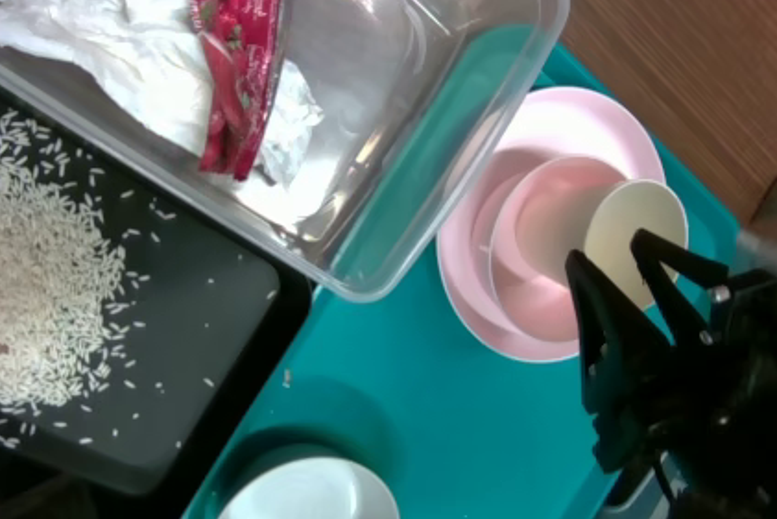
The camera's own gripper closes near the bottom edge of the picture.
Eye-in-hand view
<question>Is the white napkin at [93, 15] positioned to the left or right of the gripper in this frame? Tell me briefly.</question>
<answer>Easy: left.</answer>
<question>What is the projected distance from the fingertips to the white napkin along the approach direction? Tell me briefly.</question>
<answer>About 23.3 cm.</answer>
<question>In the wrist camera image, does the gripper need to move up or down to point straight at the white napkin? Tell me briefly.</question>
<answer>That's a move up.</answer>
